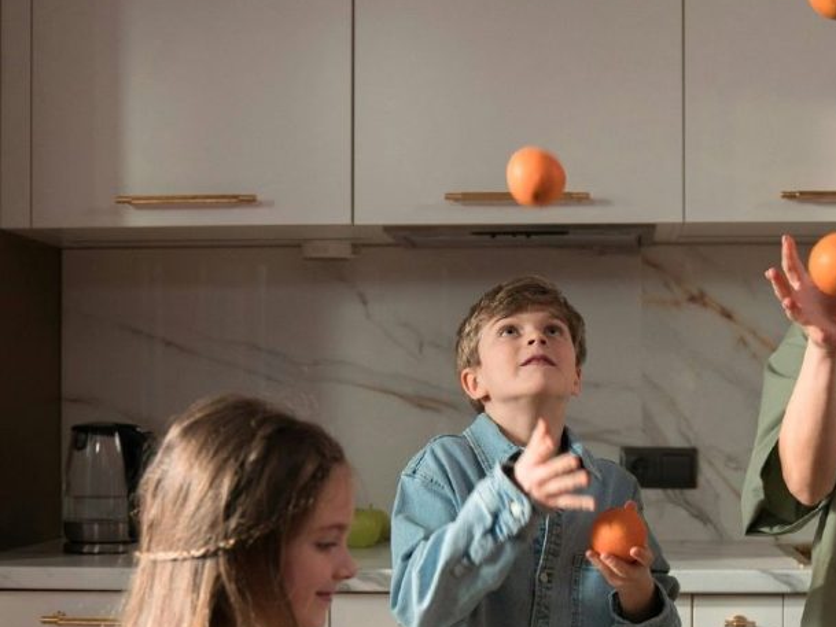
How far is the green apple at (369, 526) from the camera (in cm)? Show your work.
Endpoints: (368, 507), (368, 549)
Actual size ~ 8.6 cm
Size in the image = 549 - 507 = 42 px
Focal length ~ 1520 px
Distance = focal length * actual size / size in the image = 1520 * 8.6 / 42 = 311.2 cm
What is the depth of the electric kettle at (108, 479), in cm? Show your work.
Endpoints: (113, 422), (95, 553)
Actual size ~ 26.4 cm
Size in the image = sqrt((113 - 95)**2 + (553 - 422)**2) = 132 px
Distance = focal length * actual size / size in the image = 1520 * 26.4 / 132 = 304.0 cm
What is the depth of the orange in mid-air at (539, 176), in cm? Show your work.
Endpoints: (535, 147), (535, 207)
Actual size ~ 7.4 cm
Size in the image = 207 - 147 = 60 px
Distance = focal length * actual size / size in the image = 1520 * 7.4 / 60 = 187.5 cm
